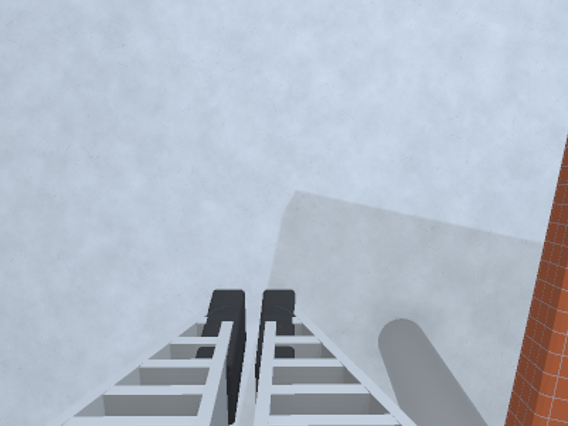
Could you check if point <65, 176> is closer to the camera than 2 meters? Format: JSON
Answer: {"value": true}
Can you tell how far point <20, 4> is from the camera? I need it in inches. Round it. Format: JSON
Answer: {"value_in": 44}
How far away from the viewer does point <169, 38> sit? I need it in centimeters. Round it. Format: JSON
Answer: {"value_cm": 110}
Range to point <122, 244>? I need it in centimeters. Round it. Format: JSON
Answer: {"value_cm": 112}
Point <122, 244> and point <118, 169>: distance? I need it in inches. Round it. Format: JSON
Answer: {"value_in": 6}
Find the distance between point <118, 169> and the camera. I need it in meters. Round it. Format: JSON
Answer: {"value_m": 1.11}
